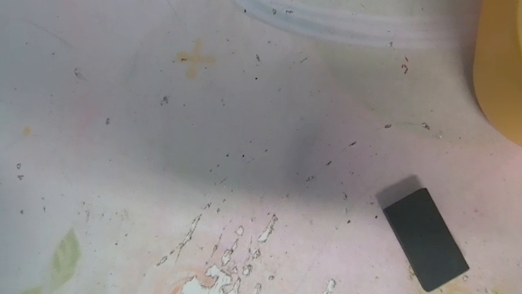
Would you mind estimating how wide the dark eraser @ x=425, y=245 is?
roughly 2.5 centimeters

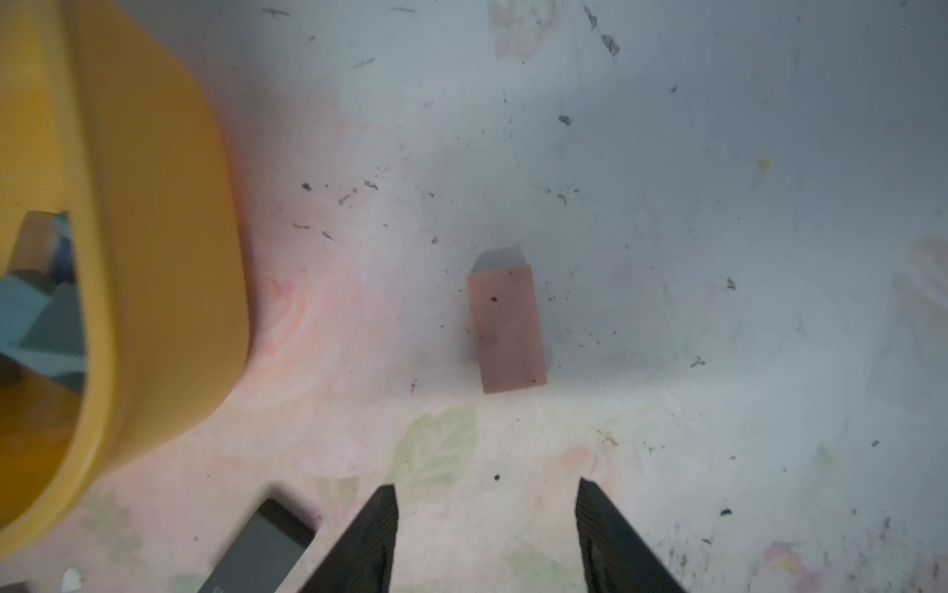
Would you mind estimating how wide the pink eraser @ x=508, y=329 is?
roughly 2.5 centimeters

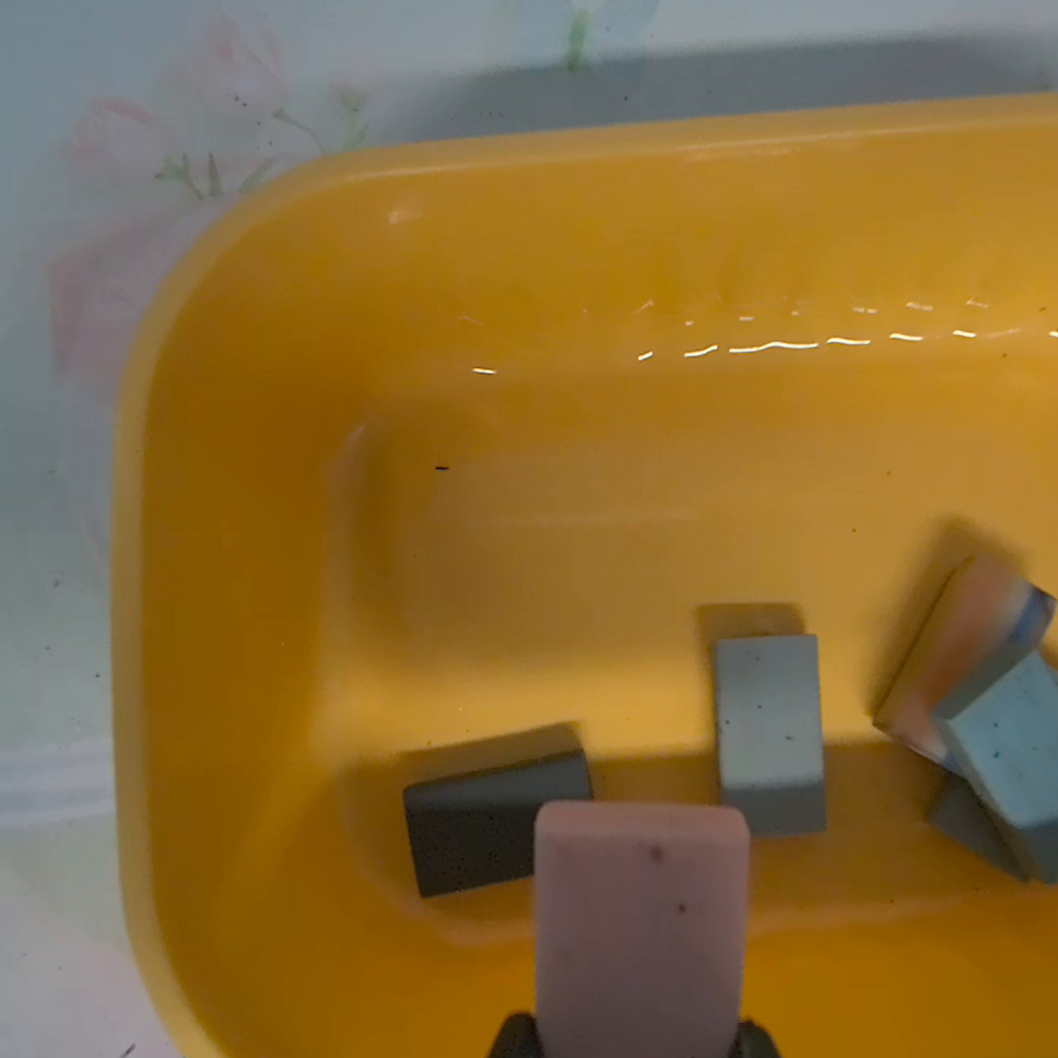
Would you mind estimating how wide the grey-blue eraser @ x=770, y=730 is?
roughly 2.4 centimeters

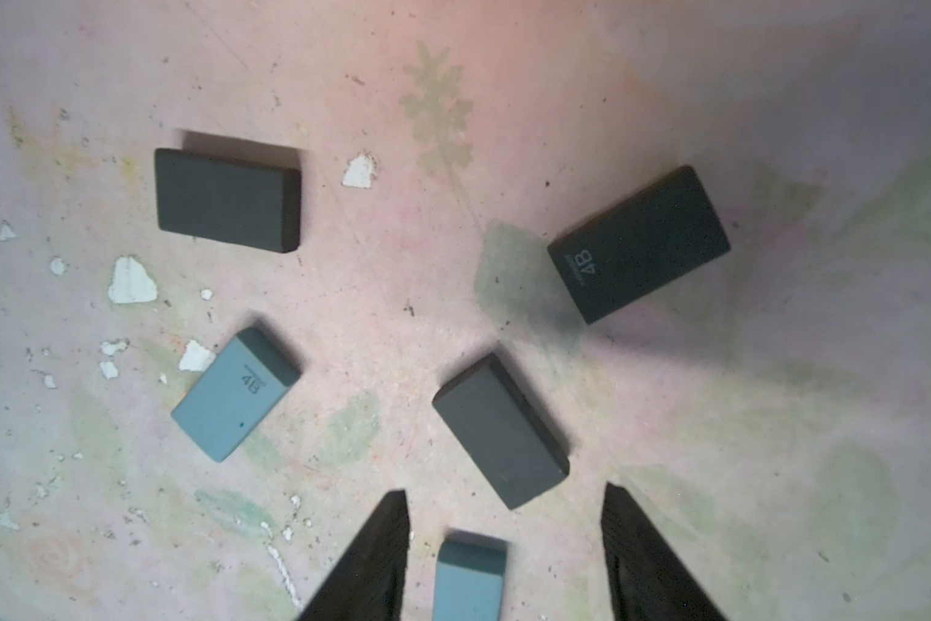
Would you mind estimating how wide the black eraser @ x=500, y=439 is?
roughly 2.6 centimeters

